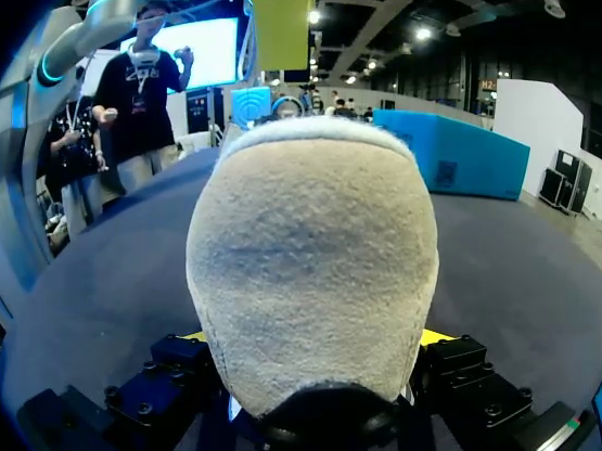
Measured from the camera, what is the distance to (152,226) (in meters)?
0.277

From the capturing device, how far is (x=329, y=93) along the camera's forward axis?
5.069 meters

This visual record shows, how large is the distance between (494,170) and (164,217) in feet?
1.969

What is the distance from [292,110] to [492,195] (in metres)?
3.173

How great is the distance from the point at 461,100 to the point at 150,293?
717.5 cm

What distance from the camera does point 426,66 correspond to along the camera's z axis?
479.8 centimetres

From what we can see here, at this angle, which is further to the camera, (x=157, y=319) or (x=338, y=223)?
(x=157, y=319)

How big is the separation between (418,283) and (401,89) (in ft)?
24.350

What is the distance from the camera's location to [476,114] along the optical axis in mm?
4255

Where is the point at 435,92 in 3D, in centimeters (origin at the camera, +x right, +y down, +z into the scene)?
(375.9, -397.8, 496.9)

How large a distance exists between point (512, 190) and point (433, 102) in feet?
20.358

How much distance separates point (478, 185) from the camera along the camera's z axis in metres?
0.349

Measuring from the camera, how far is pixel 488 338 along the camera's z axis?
10.8 cm

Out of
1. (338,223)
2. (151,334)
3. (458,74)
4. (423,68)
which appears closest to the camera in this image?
(338,223)

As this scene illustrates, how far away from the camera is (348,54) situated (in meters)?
5.211

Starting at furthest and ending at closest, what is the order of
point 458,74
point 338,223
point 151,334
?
point 458,74 → point 151,334 → point 338,223

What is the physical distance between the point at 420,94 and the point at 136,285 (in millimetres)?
7429

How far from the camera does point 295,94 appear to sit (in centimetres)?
320.7

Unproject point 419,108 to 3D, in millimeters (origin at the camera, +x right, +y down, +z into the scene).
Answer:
(3007, -3147, 4866)

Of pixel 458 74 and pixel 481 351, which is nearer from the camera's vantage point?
pixel 481 351

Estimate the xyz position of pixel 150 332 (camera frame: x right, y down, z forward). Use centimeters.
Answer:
(-11.4, 7.5, 12.9)

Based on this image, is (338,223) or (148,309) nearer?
(338,223)

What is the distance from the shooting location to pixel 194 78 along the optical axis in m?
1.444
